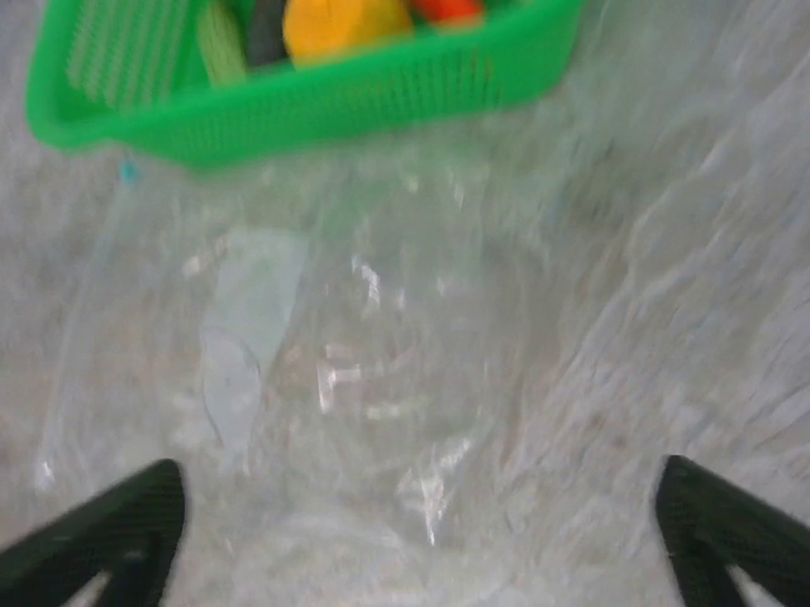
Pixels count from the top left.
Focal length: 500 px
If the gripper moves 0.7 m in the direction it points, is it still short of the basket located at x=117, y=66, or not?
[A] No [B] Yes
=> [A] No
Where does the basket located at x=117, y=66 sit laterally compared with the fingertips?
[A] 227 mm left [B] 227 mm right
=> [A] 227 mm left
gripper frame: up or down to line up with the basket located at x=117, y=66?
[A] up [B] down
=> [A] up
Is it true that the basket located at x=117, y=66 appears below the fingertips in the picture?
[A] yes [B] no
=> [B] no
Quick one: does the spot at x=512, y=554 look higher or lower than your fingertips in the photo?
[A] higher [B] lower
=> [B] lower
